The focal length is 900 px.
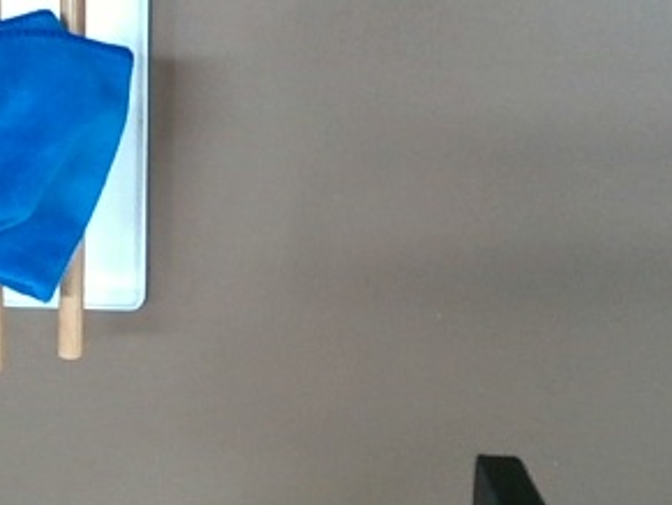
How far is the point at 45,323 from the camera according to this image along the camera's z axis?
0.632 metres

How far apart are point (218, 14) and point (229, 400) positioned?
0.274 m

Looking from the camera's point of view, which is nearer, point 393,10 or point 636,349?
point 393,10

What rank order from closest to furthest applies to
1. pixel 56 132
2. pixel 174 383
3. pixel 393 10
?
pixel 56 132 → pixel 393 10 → pixel 174 383

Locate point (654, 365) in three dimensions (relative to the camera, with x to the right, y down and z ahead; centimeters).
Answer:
(22.8, 8.0, 67.3)

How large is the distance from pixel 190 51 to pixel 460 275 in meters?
0.246

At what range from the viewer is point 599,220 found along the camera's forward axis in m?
0.645

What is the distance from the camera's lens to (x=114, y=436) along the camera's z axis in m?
0.655

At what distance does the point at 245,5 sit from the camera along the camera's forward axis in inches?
23.35

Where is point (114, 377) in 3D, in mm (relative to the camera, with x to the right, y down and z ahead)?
(-160, 89, 644)

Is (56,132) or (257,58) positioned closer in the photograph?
(56,132)

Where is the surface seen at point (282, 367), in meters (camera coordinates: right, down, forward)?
(-0.039, 0.082, 0.652)

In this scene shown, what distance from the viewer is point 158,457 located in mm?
661

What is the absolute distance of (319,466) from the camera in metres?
0.671

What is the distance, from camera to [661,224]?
64.9cm

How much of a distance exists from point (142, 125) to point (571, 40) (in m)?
0.299

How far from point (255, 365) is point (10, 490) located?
0.204 meters

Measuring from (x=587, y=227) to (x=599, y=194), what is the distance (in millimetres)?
24

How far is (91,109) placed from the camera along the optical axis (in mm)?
473

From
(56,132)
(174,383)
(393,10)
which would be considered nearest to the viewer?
(56,132)

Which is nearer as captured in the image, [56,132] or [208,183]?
[56,132]

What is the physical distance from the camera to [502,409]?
67.1 centimetres
